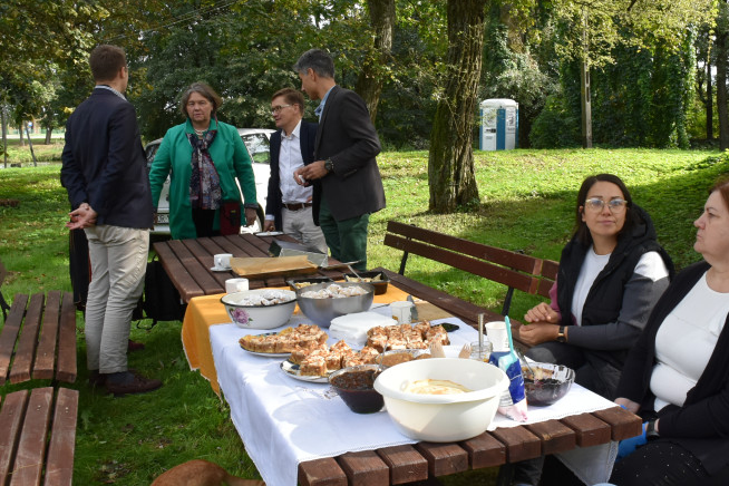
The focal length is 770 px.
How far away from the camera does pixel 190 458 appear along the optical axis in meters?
4.23

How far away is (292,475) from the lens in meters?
2.17

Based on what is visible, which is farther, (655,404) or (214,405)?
(214,405)

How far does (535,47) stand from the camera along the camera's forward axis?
3031cm

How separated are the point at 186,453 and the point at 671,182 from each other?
11.1 m

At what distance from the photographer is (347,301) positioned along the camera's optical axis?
131 inches

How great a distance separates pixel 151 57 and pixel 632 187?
2174 centimetres

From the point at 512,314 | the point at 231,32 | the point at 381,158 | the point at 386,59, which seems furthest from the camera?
the point at 381,158

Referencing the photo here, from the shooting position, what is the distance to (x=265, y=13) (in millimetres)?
15007

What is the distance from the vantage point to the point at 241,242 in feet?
18.9

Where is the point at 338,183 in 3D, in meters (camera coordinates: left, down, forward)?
(0.18, -0.43, 5.55)

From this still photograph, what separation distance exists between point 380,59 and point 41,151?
4171cm

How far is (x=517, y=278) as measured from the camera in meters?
4.57

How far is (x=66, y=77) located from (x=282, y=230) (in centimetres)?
1102

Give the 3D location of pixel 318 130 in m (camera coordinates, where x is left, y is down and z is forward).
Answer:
(0.34, -0.83, 5.72)

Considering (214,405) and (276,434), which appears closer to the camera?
(276,434)

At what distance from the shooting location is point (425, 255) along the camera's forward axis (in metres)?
5.92

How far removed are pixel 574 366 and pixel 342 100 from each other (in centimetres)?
275

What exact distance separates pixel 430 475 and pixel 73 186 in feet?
11.4

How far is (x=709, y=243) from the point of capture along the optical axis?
2.65 m

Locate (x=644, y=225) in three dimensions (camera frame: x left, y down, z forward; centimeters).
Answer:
(-124, -8, 334)

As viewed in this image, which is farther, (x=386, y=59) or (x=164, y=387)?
(x=386, y=59)

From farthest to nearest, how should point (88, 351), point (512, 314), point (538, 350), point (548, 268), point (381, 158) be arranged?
point (381, 158), point (512, 314), point (88, 351), point (548, 268), point (538, 350)
